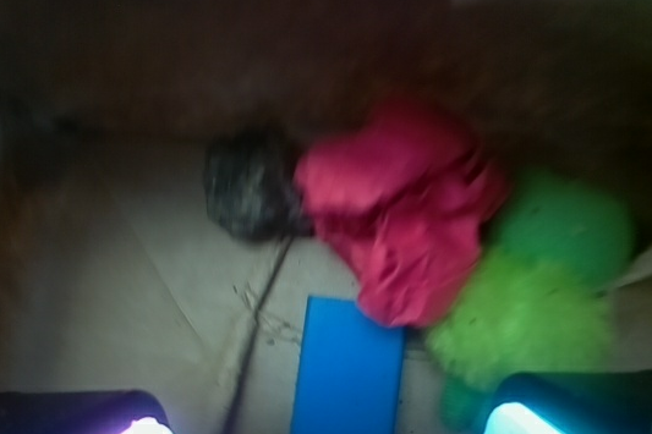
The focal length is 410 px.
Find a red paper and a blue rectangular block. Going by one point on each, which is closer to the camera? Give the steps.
Red paper: at (403, 213), depth ~ 9.2 cm
Blue rectangular block: at (344, 404), depth ~ 11.4 cm
Comparison: 9.2 < 11.4
Answer: red paper
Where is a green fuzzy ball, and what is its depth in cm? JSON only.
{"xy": [531, 311], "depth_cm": 8.9}
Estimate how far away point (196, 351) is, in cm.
13.6
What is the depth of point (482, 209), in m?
0.093
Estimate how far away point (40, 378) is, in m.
0.144
